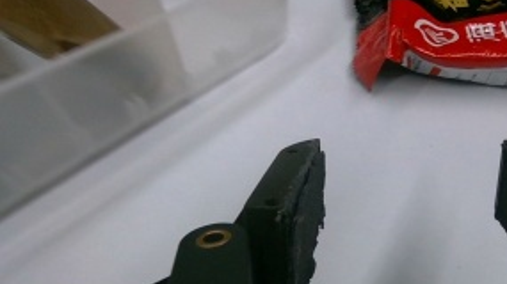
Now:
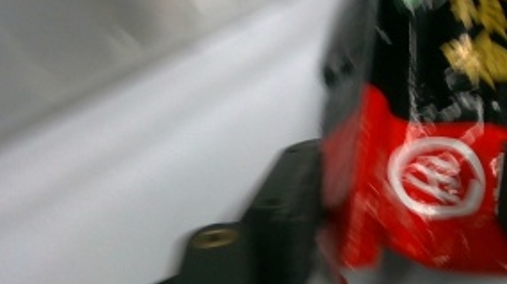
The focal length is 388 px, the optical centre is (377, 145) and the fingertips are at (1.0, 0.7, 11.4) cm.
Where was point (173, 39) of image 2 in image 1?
[176, 99]
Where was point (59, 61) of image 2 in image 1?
[92, 121]
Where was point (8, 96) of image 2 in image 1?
[57, 150]
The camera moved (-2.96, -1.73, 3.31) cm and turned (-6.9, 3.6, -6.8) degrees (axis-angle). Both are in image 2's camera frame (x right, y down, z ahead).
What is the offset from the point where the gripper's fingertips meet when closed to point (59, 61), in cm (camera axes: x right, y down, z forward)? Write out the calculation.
Match in image 1: (92, 121)
Lens distortion: small
With the camera's turn undone = (92, 121) rotated by (6.9, -3.6, 6.8) degrees = (54, 33)
Disparity in y = 33 - 61 = -28 px
Pixels from centre = 33 - 145 = -112 px
Depth = (focal length × move down - pixels from centre × move ahead) / disparity = (388 × (-1.73) - (-112) × 3.31) / (-28) = (-671.24 - (-370.72)) / (-28) = -300.52 / (-28) = 10.7 cm
Right of the camera ≈ -8.9 cm
Down from the camera ≈ -2.4 cm
Offset = (right, down, depth) - fingertips = (-8.9, -2.4, 10.7) - (1.0, 0.7, 11.4) = (-9.9, -3.1, -0.7) cm
Between the fingers? no
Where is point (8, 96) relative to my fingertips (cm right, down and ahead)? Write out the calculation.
Match in image 1: (57, 150)
Lens distortion: small
With the camera's turn undone = (57, 150) rotated by (6.9, -3.6, 6.8) degrees = (14, 60)
Disparity in y = 60 - 96 = -36 px
Pixels from centre = 60 - 145 = -85 px
Depth = (focal length × move down - pixels from centre × move ahead) / disparity = (388 × (-1.73) - (-85) × 3.31) / (-36) = (-671.24 - (-281.35)) / (-36) = -389.89 / (-36) = 10.8 cm
Right of the camera = (x - centre x) × depth / focal length = (8 - 377) × 10.8 / 388 = -10.3 cm
Down from the camera = (y - centre y) × depth / focal length = (96 - 145) × 10.8 / 388 = -1.4 cm
Offset = (right, down, depth) - fingertips = (-10.3, -1.4, 10.8) - (1.0, 0.7, 11.4) = (-11.3, -2.1, -0.6) cm
Between the fingers? no
